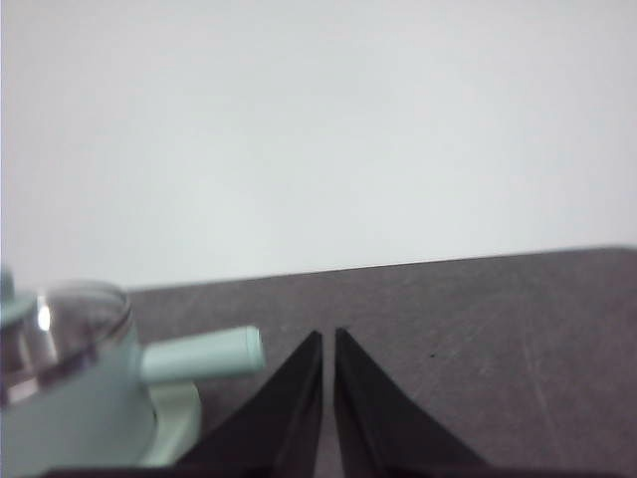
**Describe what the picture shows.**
A pale blue-green pot with a thick handle and a clear lid stands at the left of a dark grey surface in front of a plain white background, with dark gripper fingers at the bottom.

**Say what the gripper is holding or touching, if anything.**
Nothing visible

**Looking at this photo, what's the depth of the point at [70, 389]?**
24.8 cm

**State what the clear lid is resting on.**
The clear lid is on top of the pale blue-green pot.

